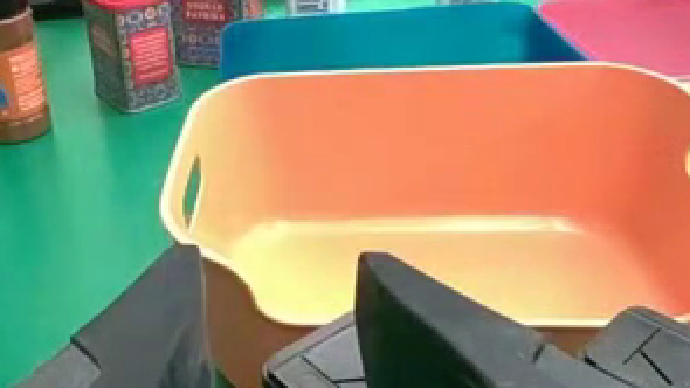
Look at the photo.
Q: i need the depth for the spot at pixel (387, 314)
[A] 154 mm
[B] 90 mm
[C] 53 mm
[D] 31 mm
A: [B] 90 mm
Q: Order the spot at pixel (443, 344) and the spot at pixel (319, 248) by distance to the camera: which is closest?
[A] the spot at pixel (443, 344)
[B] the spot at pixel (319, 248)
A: [A] the spot at pixel (443, 344)
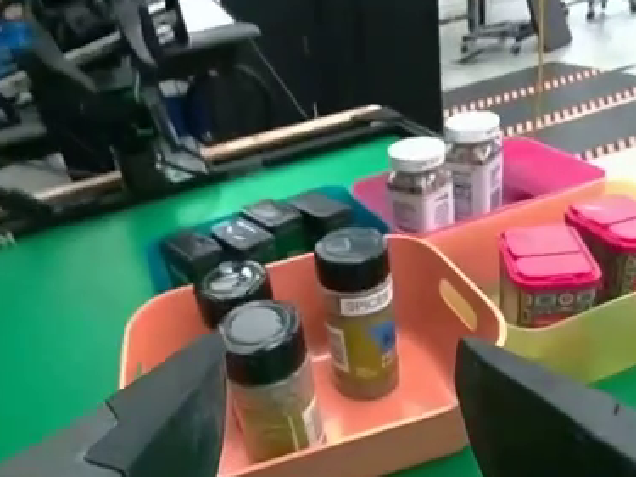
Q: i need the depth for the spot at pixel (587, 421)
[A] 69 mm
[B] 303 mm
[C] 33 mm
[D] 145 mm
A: [A] 69 mm
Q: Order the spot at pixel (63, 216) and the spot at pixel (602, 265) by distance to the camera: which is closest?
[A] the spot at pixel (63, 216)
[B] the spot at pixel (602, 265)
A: [B] the spot at pixel (602, 265)
